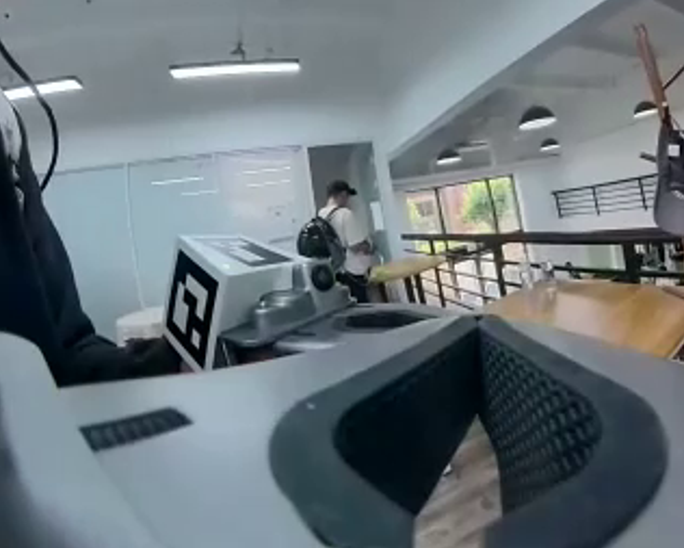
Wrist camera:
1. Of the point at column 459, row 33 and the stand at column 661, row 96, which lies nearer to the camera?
stand at column 661, row 96
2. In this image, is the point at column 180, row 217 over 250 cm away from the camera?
yes
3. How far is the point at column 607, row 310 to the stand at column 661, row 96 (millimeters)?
927
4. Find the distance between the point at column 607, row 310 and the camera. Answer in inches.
43.0
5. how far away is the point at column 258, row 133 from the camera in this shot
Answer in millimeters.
4051
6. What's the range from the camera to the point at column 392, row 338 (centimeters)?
10.6
